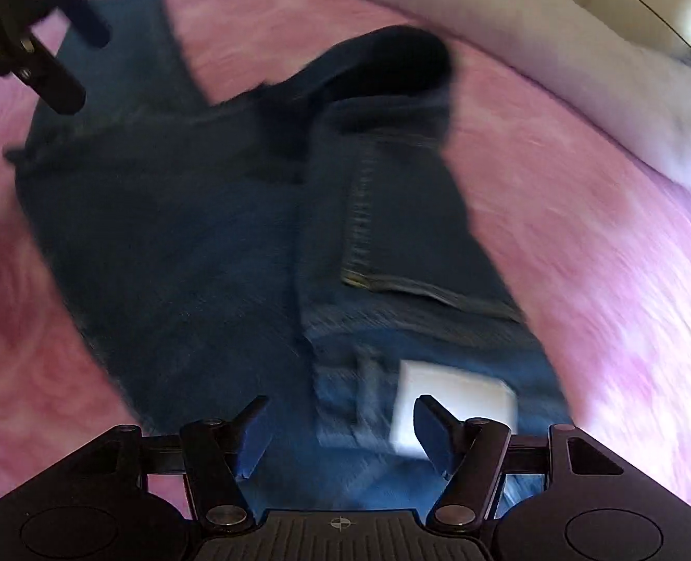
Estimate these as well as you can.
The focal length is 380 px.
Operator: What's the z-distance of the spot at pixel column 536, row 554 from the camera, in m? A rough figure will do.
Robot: 0.04 meters
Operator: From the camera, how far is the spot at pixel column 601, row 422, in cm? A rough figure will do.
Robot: 32 centimeters
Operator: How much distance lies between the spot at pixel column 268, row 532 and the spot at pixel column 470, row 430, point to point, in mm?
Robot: 58 millimeters
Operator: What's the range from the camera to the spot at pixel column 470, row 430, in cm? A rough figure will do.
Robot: 9 centimeters
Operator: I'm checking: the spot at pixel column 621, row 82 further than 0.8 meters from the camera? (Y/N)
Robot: N
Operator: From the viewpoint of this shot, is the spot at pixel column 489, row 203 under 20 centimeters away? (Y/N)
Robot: N
